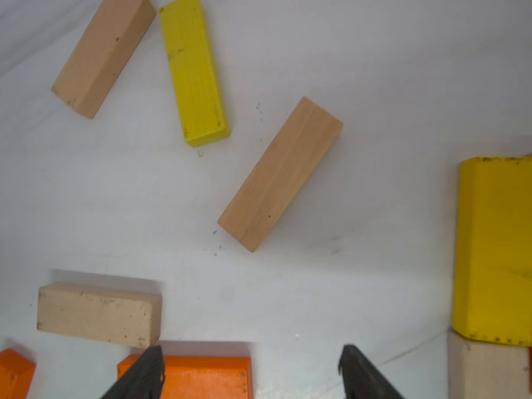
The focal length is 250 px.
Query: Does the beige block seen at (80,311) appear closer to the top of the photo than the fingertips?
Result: Yes.
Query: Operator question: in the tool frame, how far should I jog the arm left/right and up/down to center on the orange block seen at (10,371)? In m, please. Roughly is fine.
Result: Shift 0.17m left and 0.08m down.
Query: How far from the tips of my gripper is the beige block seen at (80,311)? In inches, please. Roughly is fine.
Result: Roughly 5in.
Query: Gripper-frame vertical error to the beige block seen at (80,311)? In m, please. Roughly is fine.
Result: It's 0.04m down.
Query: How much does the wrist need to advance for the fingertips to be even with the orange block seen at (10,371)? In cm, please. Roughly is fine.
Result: About 5cm, forward only.
